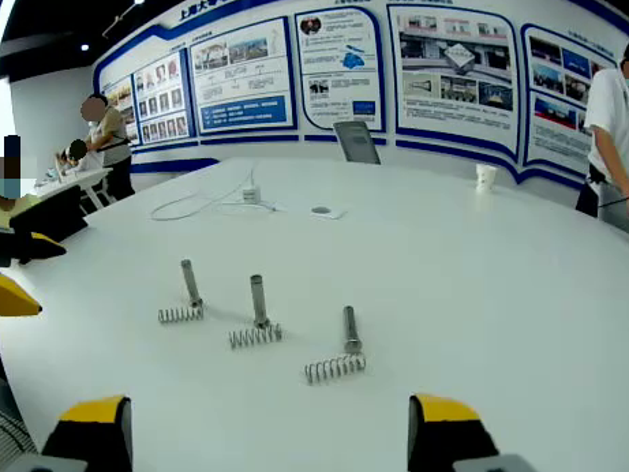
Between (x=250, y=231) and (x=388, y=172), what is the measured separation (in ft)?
2.066

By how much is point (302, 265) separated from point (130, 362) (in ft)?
0.831

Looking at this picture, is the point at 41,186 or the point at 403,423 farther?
the point at 41,186

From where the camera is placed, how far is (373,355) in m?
0.245

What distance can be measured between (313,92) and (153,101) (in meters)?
2.128

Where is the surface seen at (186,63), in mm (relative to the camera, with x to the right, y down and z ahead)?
(-1292, -1934, 2487)

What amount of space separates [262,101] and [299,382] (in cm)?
261.0

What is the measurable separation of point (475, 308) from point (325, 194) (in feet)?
1.572

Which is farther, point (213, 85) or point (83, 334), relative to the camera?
point (213, 85)

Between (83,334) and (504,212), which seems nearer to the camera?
(83,334)

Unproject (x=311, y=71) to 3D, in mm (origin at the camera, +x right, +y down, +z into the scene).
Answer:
(24, -1367, 2105)

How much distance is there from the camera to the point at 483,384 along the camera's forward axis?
20.3cm

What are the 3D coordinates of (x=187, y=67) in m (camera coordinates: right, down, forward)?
(-1.280, -1.886, 2.509)

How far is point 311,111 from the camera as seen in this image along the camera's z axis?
2267 mm

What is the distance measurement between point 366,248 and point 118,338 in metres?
0.365

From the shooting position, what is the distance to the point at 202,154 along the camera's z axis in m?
2.945

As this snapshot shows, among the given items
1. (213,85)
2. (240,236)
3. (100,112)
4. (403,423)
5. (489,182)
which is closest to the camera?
(403,423)

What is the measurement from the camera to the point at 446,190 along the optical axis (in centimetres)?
78.6

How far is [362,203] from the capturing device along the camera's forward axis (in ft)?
2.106

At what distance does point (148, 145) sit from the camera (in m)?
3.240

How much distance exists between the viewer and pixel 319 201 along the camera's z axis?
659 millimetres

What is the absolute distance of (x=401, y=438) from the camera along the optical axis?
165 millimetres

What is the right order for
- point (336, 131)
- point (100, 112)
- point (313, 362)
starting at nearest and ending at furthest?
point (313, 362), point (336, 131), point (100, 112)
